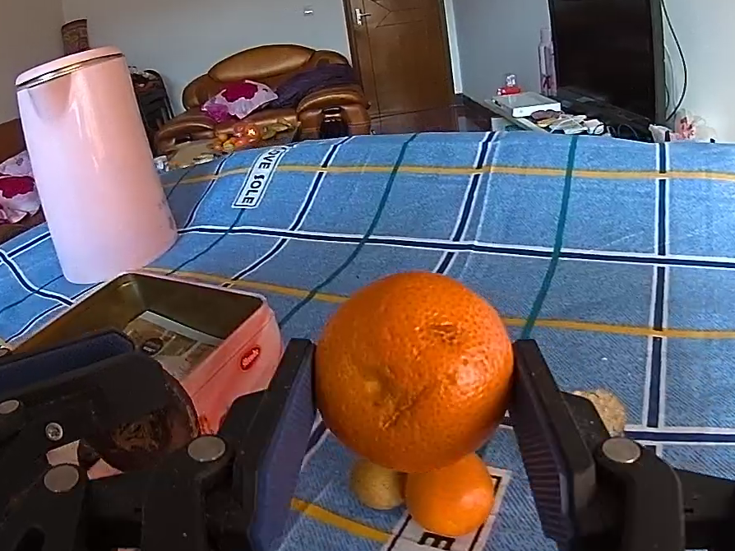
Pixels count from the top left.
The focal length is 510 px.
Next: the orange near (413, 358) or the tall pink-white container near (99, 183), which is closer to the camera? the orange
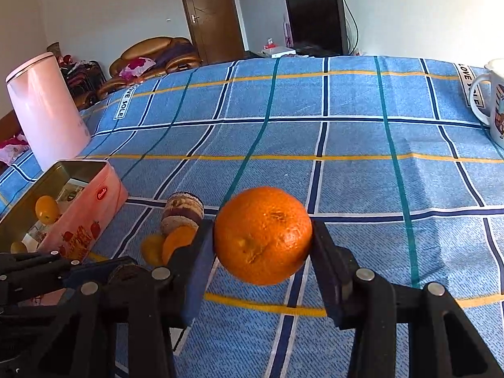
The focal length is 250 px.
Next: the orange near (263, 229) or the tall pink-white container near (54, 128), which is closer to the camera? the orange
